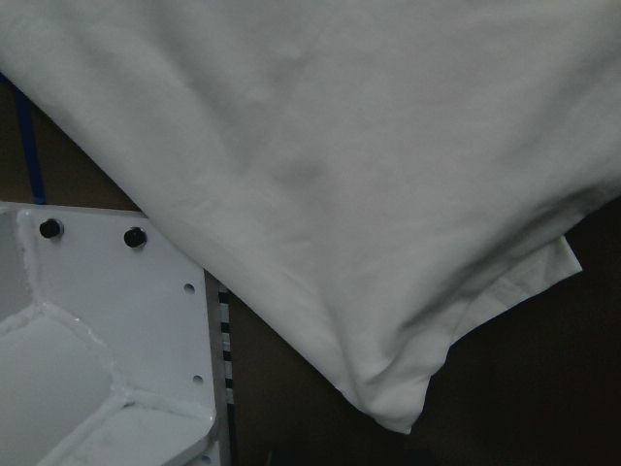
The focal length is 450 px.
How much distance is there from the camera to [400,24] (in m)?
0.190

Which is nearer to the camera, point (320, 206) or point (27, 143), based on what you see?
point (320, 206)

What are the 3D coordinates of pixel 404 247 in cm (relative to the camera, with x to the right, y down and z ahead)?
(4.1, 0.7, 19.7)

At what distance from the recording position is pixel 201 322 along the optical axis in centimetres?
26.2

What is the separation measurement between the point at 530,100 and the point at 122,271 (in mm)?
238

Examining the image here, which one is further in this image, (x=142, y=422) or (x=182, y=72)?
(x=142, y=422)

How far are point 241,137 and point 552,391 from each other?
0.657ft

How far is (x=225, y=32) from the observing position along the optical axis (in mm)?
216

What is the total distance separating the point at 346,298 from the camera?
0.210 m

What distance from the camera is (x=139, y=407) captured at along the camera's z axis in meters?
0.284

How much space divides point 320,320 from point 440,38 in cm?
13.8

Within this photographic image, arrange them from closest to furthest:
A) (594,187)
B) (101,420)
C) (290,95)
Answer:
1. (594,187)
2. (290,95)
3. (101,420)

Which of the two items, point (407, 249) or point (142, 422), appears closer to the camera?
point (407, 249)

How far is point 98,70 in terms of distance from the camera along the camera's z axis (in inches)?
9.13

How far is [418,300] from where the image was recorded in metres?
0.196

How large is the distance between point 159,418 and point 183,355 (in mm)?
39

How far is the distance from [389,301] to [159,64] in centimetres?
16.1

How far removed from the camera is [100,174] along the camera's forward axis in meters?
0.265

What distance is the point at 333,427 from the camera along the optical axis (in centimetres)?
26.7

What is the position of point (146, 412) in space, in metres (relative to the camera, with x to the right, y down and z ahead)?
(-0.102, 0.112, 0.277)

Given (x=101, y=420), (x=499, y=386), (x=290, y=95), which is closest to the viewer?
(x=290, y=95)

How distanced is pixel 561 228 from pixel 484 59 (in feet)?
0.261

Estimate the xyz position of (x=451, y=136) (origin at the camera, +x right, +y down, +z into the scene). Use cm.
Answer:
(5.9, -4.0, 19.0)
